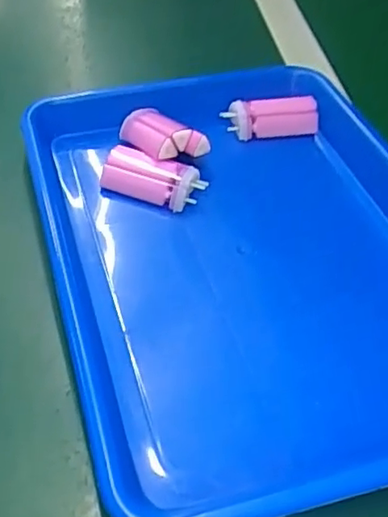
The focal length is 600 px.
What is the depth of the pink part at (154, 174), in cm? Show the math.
Opposite edges: (107, 155), (206, 188)
Real span ≈ 7.4 cm
Span in pixels = sqrt((206 - 107)^2 + (188 - 155)^2) = 104 px
Distance = focal length * real span / span in pixels = 600 * 7.4 / 104 = 42.7 cm
